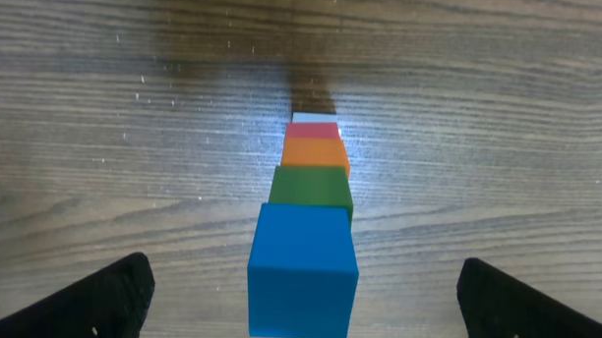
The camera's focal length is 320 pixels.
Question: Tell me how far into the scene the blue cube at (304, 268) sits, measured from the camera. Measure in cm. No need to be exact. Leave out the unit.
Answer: 9

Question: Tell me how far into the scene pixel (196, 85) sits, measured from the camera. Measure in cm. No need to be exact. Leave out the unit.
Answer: 18

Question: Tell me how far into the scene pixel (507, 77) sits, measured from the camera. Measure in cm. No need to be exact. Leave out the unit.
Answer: 18

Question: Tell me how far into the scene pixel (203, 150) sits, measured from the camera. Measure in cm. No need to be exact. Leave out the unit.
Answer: 20

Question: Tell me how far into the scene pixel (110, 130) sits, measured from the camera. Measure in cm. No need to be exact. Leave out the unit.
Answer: 19

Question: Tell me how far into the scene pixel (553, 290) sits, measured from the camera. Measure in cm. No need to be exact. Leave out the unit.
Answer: 25

